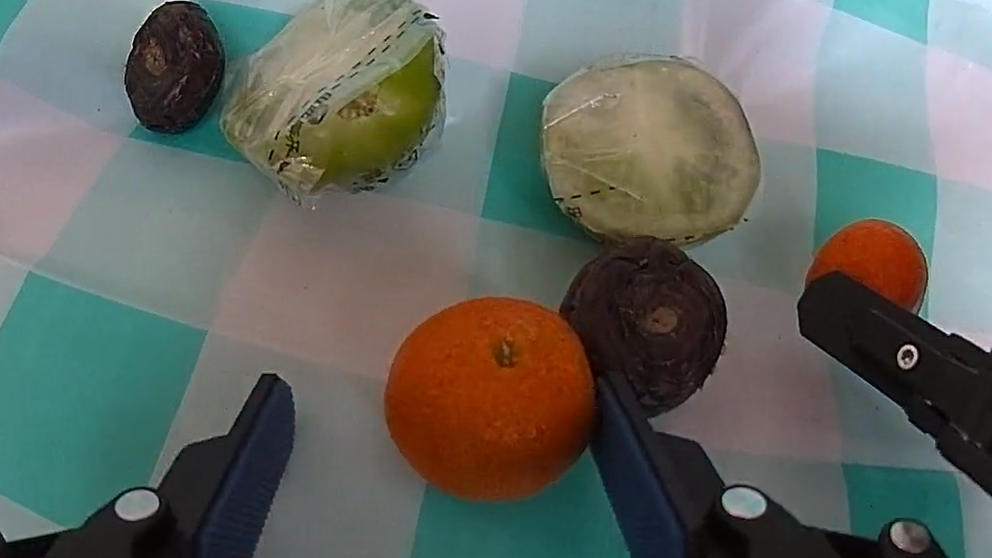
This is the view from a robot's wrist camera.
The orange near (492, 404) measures 40 millimeters across.
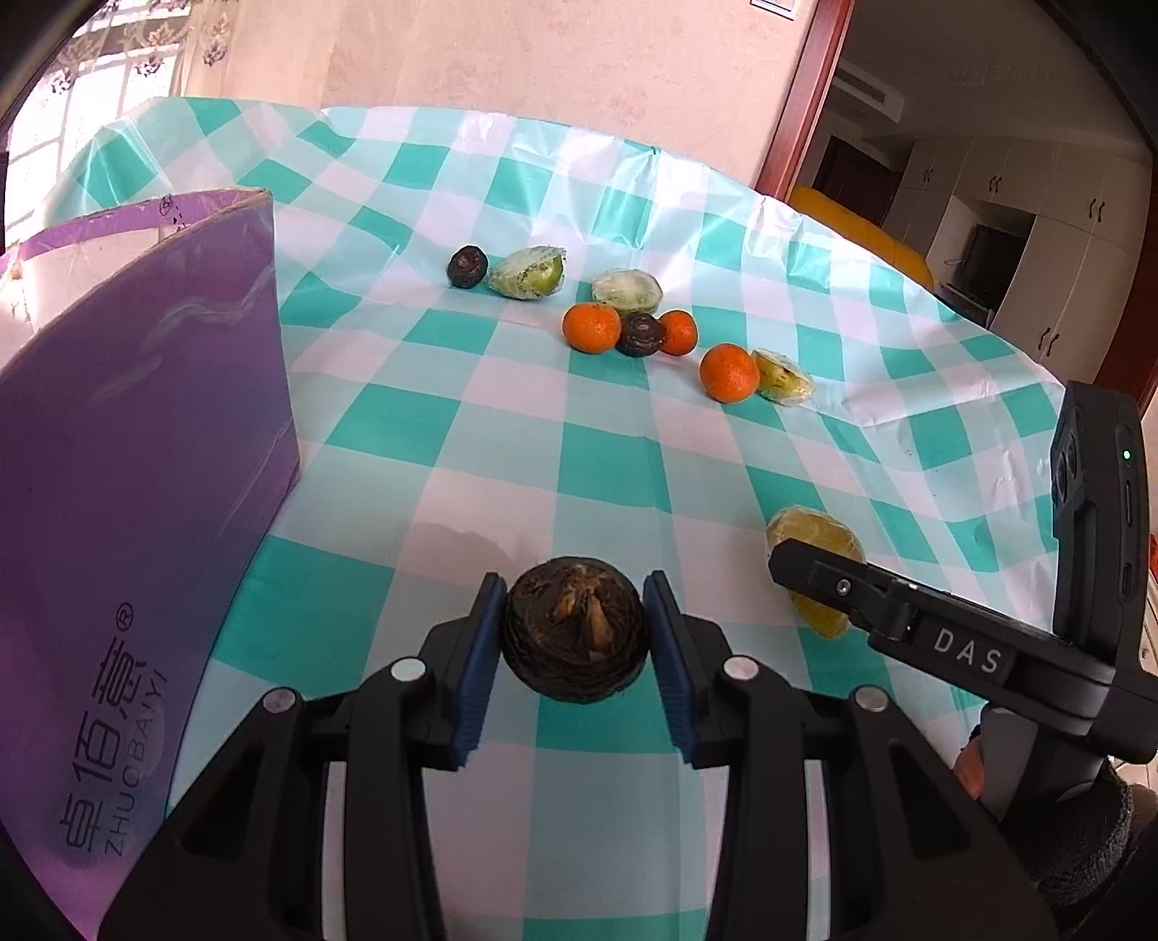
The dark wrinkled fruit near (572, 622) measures 34 millimeters across.
